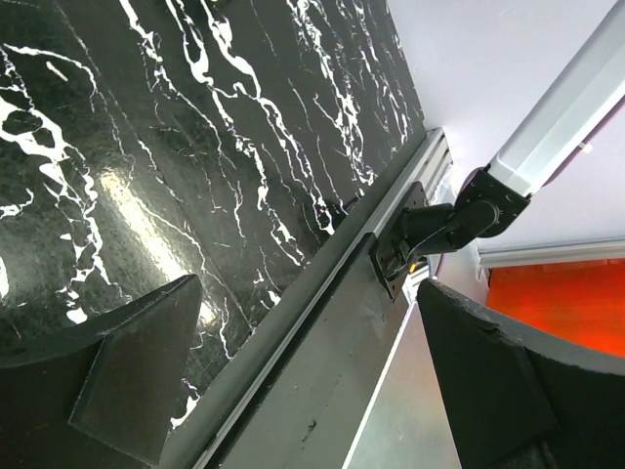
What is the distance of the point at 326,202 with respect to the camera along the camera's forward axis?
38.2 cm

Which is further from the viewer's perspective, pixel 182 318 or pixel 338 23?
pixel 338 23

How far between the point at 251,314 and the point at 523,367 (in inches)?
8.87

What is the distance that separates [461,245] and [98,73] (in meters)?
0.38

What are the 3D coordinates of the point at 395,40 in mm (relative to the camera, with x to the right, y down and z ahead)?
(127, -309, 591)

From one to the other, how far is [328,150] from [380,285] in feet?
0.54

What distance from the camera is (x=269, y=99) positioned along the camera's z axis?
331 mm

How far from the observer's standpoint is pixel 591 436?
0.199ft

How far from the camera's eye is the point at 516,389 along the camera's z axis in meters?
0.08

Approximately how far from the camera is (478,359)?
9.9 cm

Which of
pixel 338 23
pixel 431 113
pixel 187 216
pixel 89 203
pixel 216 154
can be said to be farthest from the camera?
pixel 431 113

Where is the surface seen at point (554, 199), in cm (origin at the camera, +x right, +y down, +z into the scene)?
(45.0, -7.2, 70.6)

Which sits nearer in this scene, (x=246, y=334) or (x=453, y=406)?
(x=453, y=406)

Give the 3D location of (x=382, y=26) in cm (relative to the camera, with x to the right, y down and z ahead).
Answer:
(10.0, -31.0, 55.5)

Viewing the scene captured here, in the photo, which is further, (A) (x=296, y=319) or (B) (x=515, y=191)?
(B) (x=515, y=191)

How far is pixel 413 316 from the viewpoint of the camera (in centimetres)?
50.8

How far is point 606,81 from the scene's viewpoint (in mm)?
333

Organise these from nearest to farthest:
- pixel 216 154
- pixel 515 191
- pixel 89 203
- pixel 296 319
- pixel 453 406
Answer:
pixel 453 406, pixel 89 203, pixel 216 154, pixel 296 319, pixel 515 191

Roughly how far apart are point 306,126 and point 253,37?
0.295 ft

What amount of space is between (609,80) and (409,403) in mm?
394

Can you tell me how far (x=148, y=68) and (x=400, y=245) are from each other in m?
0.33

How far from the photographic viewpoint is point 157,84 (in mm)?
244

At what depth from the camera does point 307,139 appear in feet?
1.21
